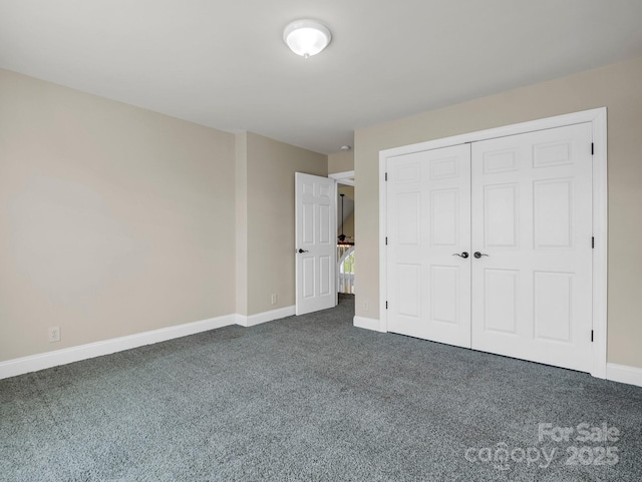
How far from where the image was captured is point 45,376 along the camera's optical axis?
2.76 metres

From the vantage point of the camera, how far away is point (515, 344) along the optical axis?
3.14 m

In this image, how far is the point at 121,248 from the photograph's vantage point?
340 cm

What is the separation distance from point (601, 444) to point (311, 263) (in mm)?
3664

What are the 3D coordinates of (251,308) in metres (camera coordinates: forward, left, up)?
(4.37, 0.90, -0.87)

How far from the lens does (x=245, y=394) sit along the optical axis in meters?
2.44

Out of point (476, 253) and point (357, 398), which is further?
point (476, 253)

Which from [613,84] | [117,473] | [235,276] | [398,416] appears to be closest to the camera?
[117,473]

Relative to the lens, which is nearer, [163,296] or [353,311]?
[163,296]

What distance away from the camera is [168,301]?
12.4 ft

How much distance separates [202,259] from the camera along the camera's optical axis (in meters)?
4.11

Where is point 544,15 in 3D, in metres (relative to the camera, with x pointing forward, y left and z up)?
(2.05, -1.35, 1.37)

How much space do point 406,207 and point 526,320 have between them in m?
1.60

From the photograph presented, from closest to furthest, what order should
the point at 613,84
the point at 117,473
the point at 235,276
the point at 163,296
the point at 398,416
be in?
the point at 117,473, the point at 398,416, the point at 613,84, the point at 163,296, the point at 235,276

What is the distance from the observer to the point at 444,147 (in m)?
3.54

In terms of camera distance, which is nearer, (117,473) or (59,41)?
(117,473)

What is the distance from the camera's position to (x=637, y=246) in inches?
101

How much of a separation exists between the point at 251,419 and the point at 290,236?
10.0ft

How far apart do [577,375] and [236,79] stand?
12.3ft

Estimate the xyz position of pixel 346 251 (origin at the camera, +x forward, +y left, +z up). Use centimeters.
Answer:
(719, -54, -21)

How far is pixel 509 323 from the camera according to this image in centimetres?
317

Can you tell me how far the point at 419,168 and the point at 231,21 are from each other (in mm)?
2370

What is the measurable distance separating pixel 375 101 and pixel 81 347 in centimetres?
364
